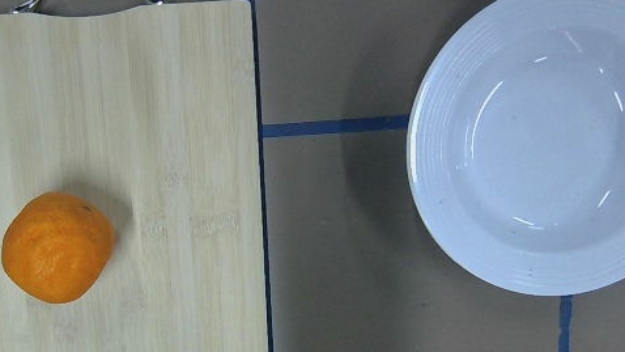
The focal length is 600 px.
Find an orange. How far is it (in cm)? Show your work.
Position in the image: (59, 249)
Edge pixels: (24, 291), (90, 203)
Size in the image = √((90 − 24)² + (291 − 203)²) = 110 px
Actual size ≈ 7.6 cm
Depth = focal length × actual size / size in the image = 600 × 7.6 / 110 = 41.5 cm
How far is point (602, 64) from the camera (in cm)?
43.9
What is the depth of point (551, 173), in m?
0.463
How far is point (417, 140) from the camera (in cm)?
43.2
